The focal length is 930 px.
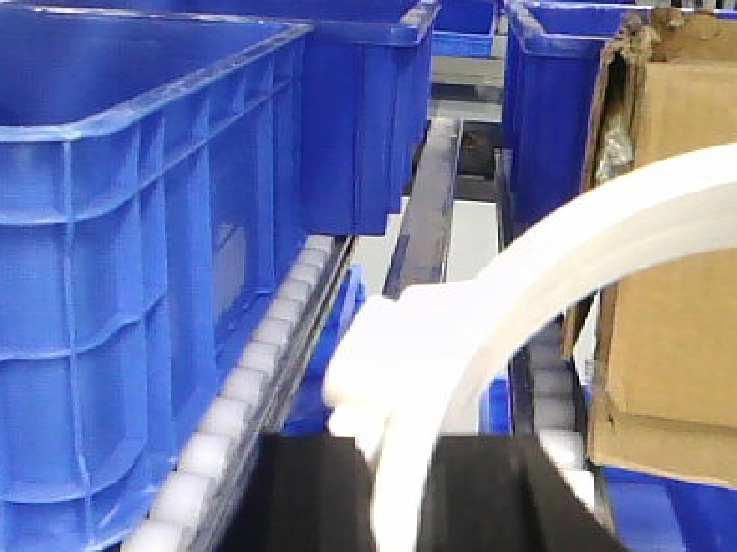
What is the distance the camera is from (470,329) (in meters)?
0.123

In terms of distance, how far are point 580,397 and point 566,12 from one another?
0.681m

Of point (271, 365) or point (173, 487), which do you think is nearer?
point (173, 487)

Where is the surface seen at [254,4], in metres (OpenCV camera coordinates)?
(-0.130, -0.312, 1.068)

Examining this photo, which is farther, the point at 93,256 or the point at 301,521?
the point at 93,256

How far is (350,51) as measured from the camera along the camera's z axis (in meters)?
0.693

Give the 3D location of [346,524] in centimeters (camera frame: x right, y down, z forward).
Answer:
(-0.2, 2.4, 9.1)

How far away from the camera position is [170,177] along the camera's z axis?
1.270ft

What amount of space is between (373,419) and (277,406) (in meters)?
0.425

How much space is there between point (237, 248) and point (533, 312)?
41.8cm

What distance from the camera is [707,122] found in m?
0.377

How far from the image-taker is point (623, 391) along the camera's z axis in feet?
1.376

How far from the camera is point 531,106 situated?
2.342 feet

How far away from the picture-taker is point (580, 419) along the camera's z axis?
0.494 meters

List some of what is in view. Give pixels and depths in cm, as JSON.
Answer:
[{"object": "white curved PVC pipe", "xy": [698, 216], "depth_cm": 12.7}, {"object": "large blue bin", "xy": [42, 207], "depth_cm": 30.5}]

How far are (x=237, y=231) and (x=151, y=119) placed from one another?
18.3cm

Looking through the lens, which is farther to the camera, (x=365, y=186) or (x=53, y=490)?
(x=365, y=186)

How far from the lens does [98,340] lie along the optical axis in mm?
336
